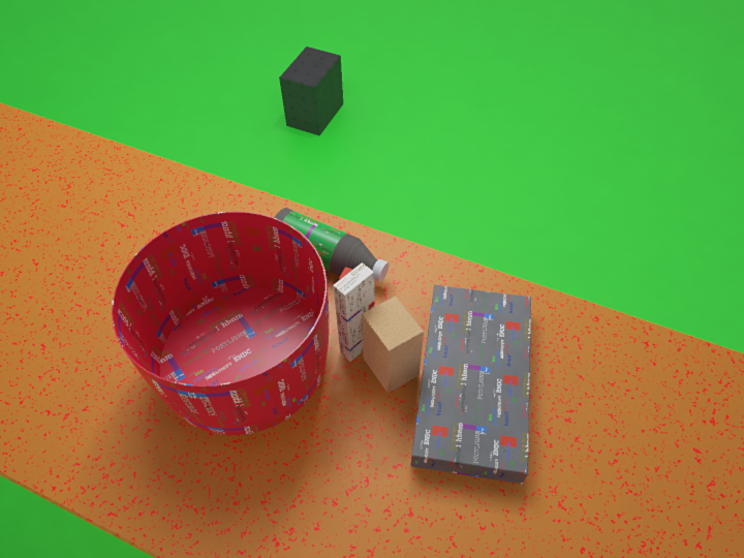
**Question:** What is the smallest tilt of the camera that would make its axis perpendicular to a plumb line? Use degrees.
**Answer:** 54 degrees

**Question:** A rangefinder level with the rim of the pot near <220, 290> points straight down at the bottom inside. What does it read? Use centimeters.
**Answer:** 15 cm

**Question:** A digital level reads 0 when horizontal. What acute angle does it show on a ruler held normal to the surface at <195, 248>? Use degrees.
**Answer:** 2 degrees

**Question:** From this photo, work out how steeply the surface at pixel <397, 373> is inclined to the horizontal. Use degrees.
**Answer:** 90 degrees

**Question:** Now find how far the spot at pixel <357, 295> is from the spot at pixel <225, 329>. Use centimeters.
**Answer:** 24 cm

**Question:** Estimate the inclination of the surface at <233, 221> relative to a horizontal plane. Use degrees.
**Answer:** 90 degrees

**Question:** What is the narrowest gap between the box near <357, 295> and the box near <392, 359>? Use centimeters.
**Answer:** 1 cm

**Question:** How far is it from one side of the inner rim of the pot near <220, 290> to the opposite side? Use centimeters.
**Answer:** 24 cm

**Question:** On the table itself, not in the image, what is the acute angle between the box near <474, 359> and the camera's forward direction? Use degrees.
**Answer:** 10 degrees

